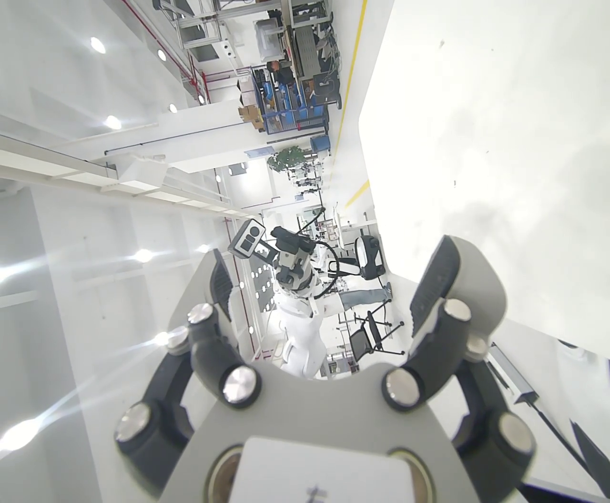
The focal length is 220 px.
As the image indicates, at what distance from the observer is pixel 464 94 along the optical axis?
0.28m

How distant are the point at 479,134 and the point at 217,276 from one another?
13.28 inches

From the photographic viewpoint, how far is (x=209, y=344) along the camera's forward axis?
78 millimetres

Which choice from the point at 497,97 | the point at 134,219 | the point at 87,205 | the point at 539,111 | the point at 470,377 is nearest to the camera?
the point at 470,377

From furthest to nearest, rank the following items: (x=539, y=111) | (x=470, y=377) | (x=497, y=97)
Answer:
(x=497, y=97) > (x=539, y=111) > (x=470, y=377)

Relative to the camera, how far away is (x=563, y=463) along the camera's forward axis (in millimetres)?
922

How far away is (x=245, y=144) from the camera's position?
5093 mm

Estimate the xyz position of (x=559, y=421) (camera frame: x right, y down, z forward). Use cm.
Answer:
(104.5, 82.6, 92.9)

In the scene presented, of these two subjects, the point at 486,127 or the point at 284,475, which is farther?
the point at 486,127

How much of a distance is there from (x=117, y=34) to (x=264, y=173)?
4.33 metres

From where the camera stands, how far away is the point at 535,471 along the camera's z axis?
1024mm

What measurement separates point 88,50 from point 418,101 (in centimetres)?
689.1

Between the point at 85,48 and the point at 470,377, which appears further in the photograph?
the point at 85,48

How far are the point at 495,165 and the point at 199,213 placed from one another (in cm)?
738.6

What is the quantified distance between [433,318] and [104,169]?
210.08 inches

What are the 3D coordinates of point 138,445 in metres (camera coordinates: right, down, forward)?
(-0.054, 0.062, 0.062)

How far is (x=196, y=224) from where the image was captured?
6.24 metres

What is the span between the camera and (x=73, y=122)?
384.1 cm

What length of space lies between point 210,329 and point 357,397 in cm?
5.9

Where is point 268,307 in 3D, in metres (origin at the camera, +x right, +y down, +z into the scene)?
(-2.032, 2.698, 7.864)

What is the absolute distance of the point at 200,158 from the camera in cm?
496.1

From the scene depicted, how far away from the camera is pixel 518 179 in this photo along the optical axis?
23.4 cm

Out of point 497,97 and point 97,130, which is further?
point 97,130
